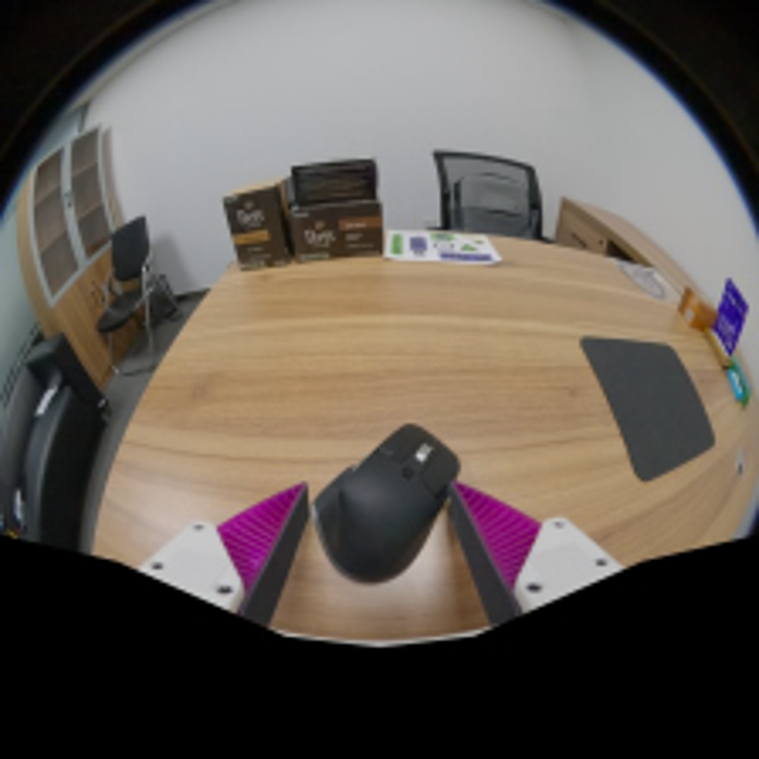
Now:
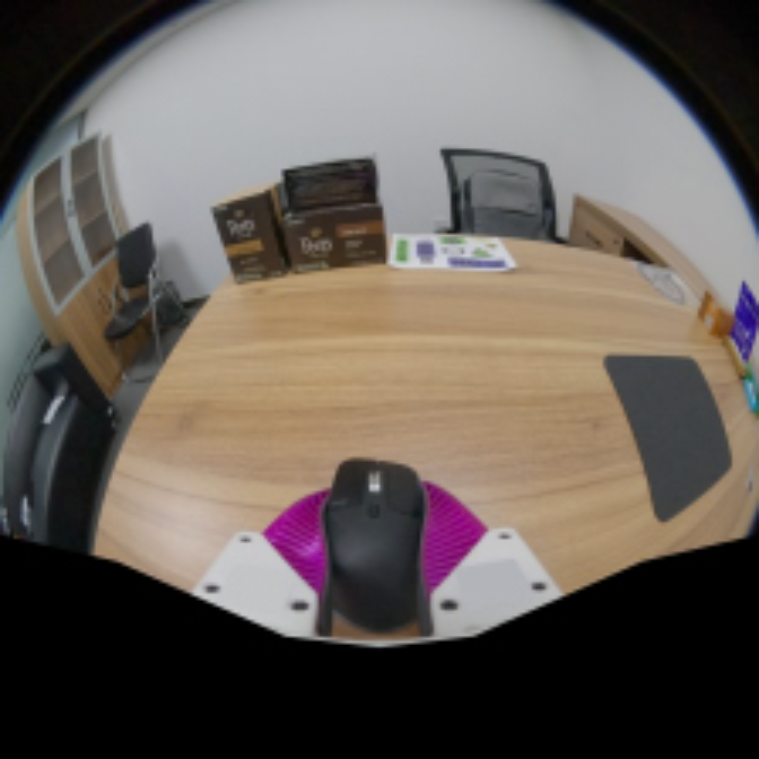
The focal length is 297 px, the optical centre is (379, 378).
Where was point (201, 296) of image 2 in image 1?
[195, 289]
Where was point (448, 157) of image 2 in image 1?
[441, 160]
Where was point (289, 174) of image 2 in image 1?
[297, 170]
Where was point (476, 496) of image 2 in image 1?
[468, 446]
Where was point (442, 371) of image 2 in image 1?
[435, 345]
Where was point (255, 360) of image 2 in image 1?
[265, 336]
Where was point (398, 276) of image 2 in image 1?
[393, 266]
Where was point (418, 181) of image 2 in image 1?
[409, 181]
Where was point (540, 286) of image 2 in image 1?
[523, 278]
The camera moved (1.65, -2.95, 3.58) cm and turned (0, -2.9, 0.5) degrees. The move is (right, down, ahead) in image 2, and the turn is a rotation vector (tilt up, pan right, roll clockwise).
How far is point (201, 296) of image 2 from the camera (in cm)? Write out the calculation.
In image 1: (195, 289)
Lens distortion: too large to triangulate
Estimated depth ≈ 183.4 cm
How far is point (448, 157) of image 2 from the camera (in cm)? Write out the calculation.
In image 1: (441, 160)
Lens distortion: too large to triangulate
Estimated depth ≈ 77.2 cm
